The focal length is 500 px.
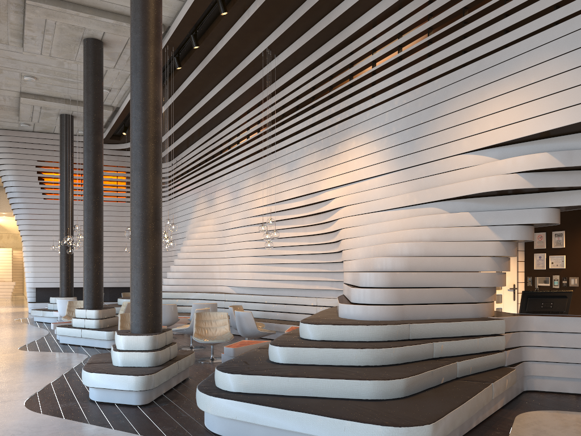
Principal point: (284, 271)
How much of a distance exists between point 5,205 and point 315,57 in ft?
79.9

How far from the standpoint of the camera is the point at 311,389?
4.22 metres

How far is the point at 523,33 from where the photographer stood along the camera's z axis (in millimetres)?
5359

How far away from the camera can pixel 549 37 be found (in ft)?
16.7

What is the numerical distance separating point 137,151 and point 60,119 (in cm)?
1028

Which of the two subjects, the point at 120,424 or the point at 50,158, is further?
the point at 50,158

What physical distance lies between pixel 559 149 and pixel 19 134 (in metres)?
16.6

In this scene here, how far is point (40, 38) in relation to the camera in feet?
32.2

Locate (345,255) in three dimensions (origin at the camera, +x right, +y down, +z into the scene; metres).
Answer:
(0.99, -0.28, 8.15)

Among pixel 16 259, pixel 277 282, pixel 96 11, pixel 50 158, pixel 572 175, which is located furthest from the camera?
pixel 16 259

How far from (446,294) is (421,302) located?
337mm

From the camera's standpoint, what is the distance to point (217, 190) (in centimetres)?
1331

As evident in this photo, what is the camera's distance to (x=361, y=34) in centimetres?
798

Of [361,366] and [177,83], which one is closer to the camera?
[361,366]

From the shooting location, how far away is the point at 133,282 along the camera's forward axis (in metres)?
5.93

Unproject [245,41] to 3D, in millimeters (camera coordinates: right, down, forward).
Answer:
(-727, -4333, 9390)

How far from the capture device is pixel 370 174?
763 cm

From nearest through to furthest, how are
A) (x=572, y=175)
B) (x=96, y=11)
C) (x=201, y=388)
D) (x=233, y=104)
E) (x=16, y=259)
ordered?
(x=201, y=388) < (x=572, y=175) < (x=96, y=11) < (x=233, y=104) < (x=16, y=259)

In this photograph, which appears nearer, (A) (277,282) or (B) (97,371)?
(B) (97,371)

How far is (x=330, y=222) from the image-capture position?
9.00 m

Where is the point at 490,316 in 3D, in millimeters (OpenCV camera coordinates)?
(2432, 524, 5912)

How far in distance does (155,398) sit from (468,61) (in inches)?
213

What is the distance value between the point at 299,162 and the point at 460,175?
3.98 m
